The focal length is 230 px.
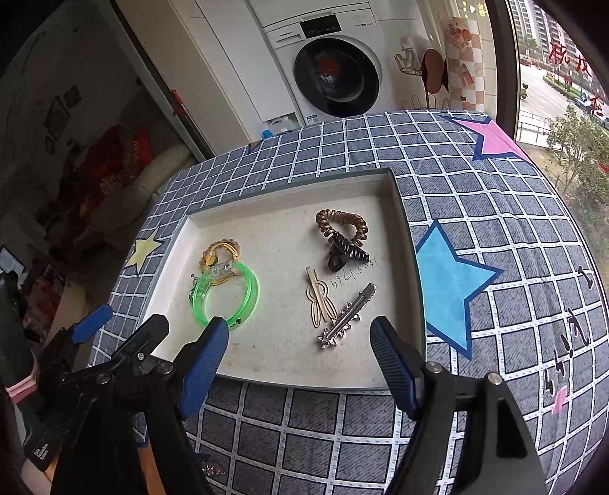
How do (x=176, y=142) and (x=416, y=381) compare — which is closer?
(x=416, y=381)

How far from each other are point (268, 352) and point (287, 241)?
12.1cm

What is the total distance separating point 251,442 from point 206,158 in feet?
4.61

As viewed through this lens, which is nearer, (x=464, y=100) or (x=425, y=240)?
(x=425, y=240)

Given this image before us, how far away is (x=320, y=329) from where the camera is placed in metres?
0.19

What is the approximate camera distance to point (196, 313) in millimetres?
228

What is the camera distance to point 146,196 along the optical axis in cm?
95.8

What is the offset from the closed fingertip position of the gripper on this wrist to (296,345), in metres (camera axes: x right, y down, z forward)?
(-0.002, 0.035, 0.058)

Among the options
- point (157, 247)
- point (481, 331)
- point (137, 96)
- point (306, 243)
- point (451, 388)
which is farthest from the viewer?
point (137, 96)

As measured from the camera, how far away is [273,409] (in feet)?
0.53

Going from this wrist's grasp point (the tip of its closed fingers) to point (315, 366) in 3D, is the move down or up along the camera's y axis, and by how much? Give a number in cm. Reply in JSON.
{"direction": "down", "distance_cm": 4.8}

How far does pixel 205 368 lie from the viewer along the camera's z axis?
0.08m

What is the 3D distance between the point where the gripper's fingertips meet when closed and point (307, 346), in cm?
6.5

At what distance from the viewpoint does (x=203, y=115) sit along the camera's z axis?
3.143 ft

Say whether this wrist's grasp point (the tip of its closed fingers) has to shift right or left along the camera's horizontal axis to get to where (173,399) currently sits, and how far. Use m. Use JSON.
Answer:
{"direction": "left", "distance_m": 0.042}

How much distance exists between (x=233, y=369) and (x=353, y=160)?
0.30m

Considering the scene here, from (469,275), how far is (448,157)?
18.4cm

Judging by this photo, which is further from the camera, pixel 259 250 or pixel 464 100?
pixel 464 100

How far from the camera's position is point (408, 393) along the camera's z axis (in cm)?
6.3

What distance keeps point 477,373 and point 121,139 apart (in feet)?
7.26

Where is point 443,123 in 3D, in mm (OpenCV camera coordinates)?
(252, -238, 298)

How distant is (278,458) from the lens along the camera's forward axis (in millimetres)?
136

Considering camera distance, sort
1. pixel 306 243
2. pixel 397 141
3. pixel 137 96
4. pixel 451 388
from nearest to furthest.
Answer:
pixel 451 388 < pixel 306 243 < pixel 397 141 < pixel 137 96

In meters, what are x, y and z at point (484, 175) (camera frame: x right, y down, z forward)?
(0.233, -0.106, 0.210)

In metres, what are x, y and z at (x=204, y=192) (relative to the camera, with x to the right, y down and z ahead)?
(-0.182, -0.133, 0.419)

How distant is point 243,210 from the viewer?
30.2 centimetres

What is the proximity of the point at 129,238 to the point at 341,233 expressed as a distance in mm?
1581
